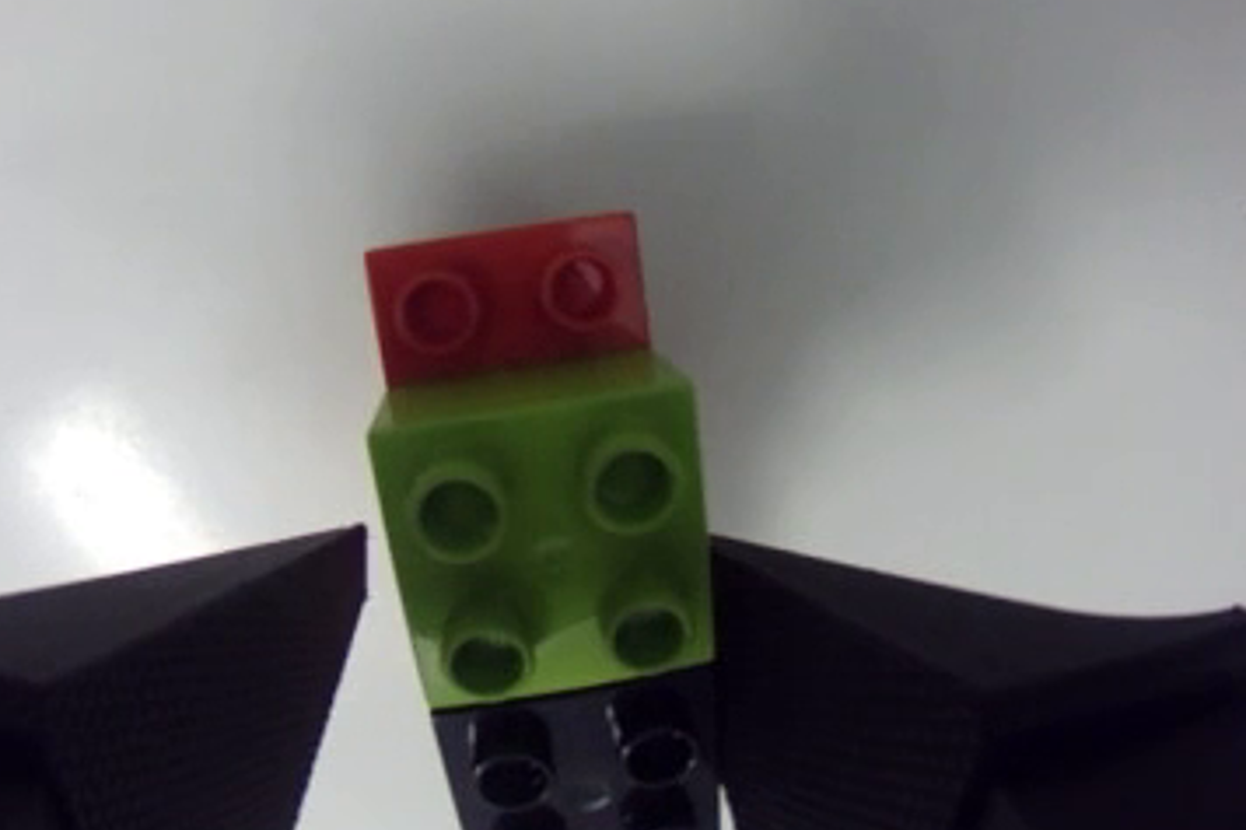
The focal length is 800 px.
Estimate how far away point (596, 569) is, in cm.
9.0
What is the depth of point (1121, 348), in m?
0.165
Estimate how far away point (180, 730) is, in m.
0.067
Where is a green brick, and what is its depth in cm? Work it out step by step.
Location: (533, 460)
Edge pixels: (392, 553), (700, 507)
Span in pixels = sqrt((700 - 392)^2 + (553 - 507)^2) = 311 px
True span: about 3.6 cm
Distance from the camera = focal length * true span / span in pixels = 800 * 3.6 / 311 = 9.3 cm
